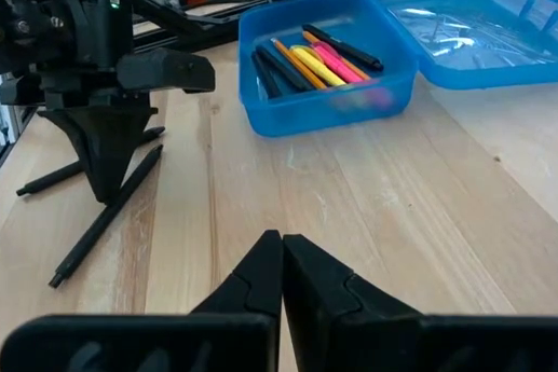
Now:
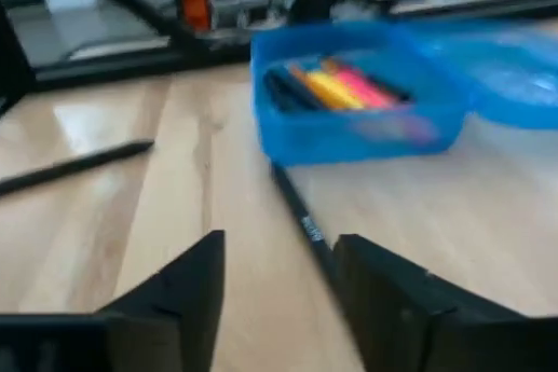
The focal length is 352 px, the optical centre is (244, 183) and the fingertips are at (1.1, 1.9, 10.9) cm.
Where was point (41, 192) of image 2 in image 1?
[82, 180]
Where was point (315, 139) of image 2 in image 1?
[293, 116]
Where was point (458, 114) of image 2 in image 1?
[409, 84]
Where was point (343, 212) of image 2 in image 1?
[315, 172]
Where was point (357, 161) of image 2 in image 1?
[329, 127]
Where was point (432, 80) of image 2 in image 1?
[393, 49]
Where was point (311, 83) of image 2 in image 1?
[293, 57]
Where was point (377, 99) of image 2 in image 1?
[348, 70]
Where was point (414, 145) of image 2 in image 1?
[375, 111]
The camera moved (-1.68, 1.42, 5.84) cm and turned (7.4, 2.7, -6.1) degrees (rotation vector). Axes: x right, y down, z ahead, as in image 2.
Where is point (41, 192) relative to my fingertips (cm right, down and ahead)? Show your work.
Same point in image 1: (82, 180)
Lens distortion: small
Without the rotation = (82, 180) rotated by (-7.4, -2.7, 6.1) degrees = (60, 207)
Shift in x = 60 - 41 = 19 px
Pixels from centre = 60 - 244 = -184 px
Depth = (focal length * move right - pixels from centre * move ahead) / shift = (352 * (-1.68) - (-184) * 5.84) / 19 = (-591.36 - (-1074.56)) / 19 = 483.2 / 19 = 25.4 cm
Right of the camera ≈ -14.8 cm
Down from the camera ≈ 0.6 cm
Offset = (right, down, depth) - fingertips = (-14.8, 0.6, 25.4) - (1.1, 1.9, 10.9) = (-15.9, -1.3, 14.5) cm
Between the fingers? no
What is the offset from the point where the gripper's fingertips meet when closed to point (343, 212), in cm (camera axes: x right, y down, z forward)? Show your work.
Same point in image 1: (315, 172)
Lens distortion: small
Without the rotation = (315, 172) rotated by (-7.4, -2.7, 6.1) degrees = (297, 224)
Shift in x = 297 - 343 = -46 px
Pixels from centre = 297 - 244 = 53 px
Depth = (focal length * move right - pixels from centre * move ahead) / shift = (352 * (-1.68) - 53 * 5.84) / (-46) = (-591.36 - 309.52) / (-46) = -900.88 / (-46) = 19.6 cm
Right of the camera = (x - centre x) * depth / focal length = (343 - 244) * 19.6 / 352 = 5.5 cm
Down from the camera = (y - centre y) * depth / focal length = (212 - 183) * 19.6 / 352 = 1.6 cm
Offset = (right, down, depth) - fingertips = (5.5, 1.6, 19.6) - (1.1, 1.9, 10.9) = (4.4, -0.3, 8.7) cm
Between the fingers? no
